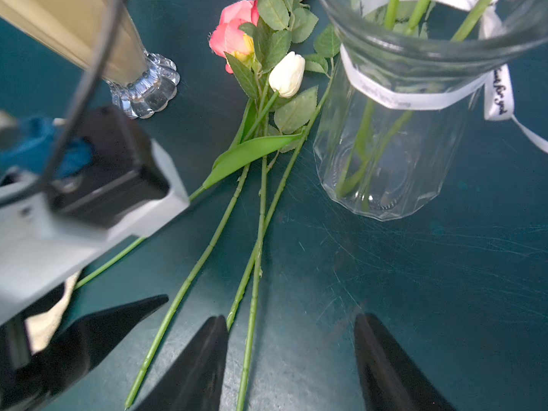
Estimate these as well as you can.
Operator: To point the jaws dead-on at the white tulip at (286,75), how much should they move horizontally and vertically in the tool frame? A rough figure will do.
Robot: left 1 mm; up 67 mm
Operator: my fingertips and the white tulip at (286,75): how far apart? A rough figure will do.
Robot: roughly 245 mm
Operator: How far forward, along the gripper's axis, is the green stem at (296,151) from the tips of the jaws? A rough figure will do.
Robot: roughly 204 mm
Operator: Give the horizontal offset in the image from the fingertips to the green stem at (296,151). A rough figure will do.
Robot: right 11 mm
